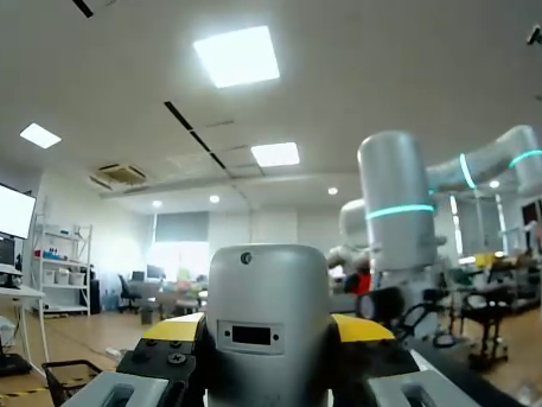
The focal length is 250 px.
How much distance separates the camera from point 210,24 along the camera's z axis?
1463mm

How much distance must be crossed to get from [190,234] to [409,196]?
561.0 cm

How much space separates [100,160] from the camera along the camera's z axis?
10.813 feet

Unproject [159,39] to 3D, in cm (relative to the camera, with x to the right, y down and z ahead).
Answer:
(-87.1, -128.5, 151.9)

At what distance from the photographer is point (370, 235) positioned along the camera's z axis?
1.046ft

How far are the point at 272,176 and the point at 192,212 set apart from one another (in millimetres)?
2413

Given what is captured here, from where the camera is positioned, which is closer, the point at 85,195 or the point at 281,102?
the point at 281,102

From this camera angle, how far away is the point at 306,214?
5350 millimetres

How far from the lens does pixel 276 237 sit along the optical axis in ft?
17.308

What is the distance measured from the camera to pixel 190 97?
227.3 cm

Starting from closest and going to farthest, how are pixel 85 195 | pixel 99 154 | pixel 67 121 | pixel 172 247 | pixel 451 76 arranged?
pixel 451 76
pixel 67 121
pixel 99 154
pixel 85 195
pixel 172 247

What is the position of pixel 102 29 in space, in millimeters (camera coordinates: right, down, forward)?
(-1295, -1353, 1248)

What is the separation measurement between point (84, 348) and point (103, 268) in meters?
2.953

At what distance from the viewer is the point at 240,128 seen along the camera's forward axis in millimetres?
2889

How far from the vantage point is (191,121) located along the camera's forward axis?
2659mm

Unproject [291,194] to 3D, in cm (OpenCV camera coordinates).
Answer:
(39.1, -18.4, 486.9)

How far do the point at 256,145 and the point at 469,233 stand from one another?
4.387 metres

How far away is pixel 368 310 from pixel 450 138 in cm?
364.9

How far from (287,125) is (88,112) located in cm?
236.6

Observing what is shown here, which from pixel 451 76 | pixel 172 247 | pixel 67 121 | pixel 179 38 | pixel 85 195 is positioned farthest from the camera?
pixel 172 247

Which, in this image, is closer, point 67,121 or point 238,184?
point 67,121

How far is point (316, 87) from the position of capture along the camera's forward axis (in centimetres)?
221.0

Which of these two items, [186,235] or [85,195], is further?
[186,235]
